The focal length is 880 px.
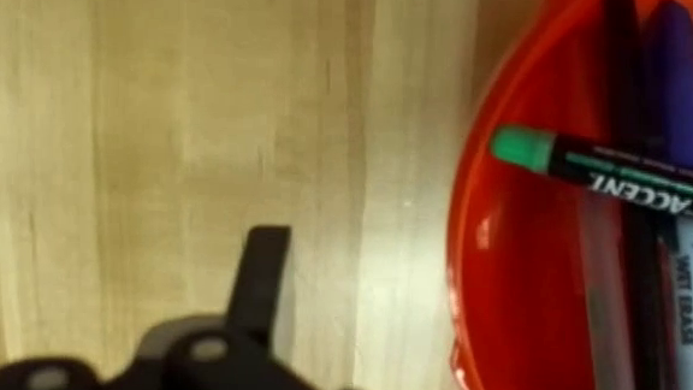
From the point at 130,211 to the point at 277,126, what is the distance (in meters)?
0.052

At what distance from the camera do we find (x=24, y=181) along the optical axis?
26.3cm

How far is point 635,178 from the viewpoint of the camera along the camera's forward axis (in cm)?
19.0

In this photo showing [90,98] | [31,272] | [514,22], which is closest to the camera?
[514,22]

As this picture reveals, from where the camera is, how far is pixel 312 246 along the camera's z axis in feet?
0.850

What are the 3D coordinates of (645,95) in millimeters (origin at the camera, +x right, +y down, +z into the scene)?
(71, -24, 207)

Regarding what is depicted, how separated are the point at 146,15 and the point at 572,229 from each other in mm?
126

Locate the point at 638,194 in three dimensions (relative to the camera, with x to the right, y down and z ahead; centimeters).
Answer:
(6.3, 0.0, 19.0)

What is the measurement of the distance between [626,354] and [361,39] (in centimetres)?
10.5

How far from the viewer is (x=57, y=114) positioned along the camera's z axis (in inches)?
10.03

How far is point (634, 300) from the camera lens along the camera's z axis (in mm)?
193

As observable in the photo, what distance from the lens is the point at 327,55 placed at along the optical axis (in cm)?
23.8

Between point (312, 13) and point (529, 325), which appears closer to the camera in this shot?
point (529, 325)

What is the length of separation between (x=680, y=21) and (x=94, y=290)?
184mm

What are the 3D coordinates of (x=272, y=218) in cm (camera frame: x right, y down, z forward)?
(-2.1, 0.7, 25.7)

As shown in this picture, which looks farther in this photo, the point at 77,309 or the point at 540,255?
the point at 77,309

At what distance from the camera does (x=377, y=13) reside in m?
0.232

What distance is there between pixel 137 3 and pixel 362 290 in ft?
0.340

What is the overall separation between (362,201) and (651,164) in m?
0.087

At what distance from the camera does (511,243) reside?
197mm

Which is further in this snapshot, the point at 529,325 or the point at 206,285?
the point at 206,285

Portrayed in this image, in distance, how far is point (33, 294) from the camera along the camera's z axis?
277mm

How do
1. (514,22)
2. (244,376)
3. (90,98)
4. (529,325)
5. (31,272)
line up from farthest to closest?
(31,272) > (90,98) > (514,22) > (529,325) > (244,376)
